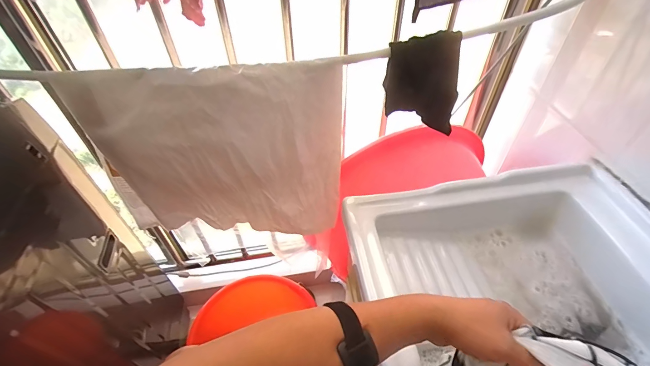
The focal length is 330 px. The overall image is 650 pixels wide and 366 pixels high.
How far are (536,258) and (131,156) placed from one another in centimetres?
77.9

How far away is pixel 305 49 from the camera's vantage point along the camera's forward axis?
689 mm

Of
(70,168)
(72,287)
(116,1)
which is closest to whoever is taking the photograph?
(116,1)

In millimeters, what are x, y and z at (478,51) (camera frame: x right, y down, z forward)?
(363, -312, 782)

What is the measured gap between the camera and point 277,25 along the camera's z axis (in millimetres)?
678

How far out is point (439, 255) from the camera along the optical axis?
62.7 cm

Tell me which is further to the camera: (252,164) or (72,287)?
(72,287)

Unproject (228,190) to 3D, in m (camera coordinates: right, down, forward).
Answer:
(-0.196, 0.016, 0.672)

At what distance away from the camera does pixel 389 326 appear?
1.068ft

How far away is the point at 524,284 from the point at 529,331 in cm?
27.8

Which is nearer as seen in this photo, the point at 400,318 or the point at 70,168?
the point at 400,318

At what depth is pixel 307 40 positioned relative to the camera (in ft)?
2.238

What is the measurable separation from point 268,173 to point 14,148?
1.358 ft

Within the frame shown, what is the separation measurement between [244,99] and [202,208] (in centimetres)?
25.7

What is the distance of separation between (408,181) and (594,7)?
527 mm

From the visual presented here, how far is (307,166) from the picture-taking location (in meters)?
0.674

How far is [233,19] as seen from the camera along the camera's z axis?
0.631 m

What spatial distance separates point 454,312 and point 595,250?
0.423m

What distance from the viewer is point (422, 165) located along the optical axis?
0.848 m

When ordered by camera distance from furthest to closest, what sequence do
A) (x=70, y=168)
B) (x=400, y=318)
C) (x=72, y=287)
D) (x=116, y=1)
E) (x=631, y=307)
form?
(x=72, y=287)
(x=70, y=168)
(x=116, y=1)
(x=631, y=307)
(x=400, y=318)

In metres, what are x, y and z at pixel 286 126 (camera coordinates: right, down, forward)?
(-0.070, -0.102, 0.603)

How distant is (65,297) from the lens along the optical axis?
110.0 cm

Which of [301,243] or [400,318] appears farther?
[301,243]
